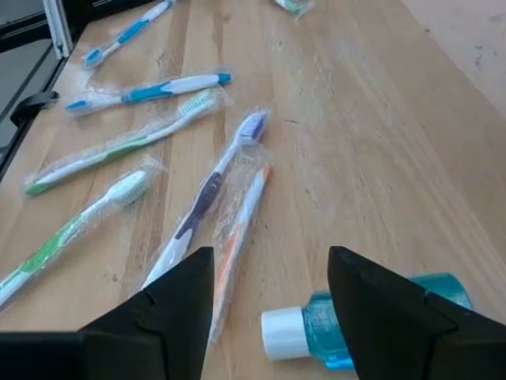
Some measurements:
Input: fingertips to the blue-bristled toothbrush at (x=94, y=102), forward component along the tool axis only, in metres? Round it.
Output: Approx. 0.31 m.
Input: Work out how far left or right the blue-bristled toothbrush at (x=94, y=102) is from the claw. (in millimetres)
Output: About 168 mm left.
